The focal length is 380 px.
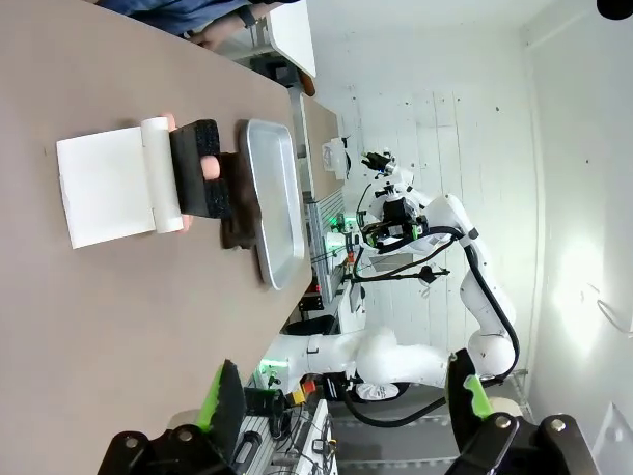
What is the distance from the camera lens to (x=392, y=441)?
3196mm

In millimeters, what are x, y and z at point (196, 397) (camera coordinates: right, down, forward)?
(-169, 226, 480)

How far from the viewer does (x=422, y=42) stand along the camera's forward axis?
3.340 meters

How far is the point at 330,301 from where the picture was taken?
226.1 centimetres

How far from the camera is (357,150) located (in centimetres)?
377.0

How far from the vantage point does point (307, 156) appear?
2.052m

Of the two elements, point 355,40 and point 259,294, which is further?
point 355,40

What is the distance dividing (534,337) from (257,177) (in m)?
3.939

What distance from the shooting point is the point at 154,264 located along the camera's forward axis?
429 millimetres

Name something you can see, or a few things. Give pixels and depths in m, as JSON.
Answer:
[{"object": "table", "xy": [74, 331], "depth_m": 0.292}, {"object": "stand", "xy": [102, 189], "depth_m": 0.309}]

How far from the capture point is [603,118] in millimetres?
1963

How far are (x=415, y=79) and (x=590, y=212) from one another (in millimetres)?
2101

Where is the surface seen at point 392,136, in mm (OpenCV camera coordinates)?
(768, -1020, 3657)

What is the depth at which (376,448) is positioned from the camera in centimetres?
311.9

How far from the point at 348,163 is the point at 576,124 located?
6.188ft

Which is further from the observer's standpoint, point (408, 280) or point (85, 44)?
point (408, 280)

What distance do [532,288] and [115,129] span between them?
13.642ft

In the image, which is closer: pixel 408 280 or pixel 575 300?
pixel 575 300
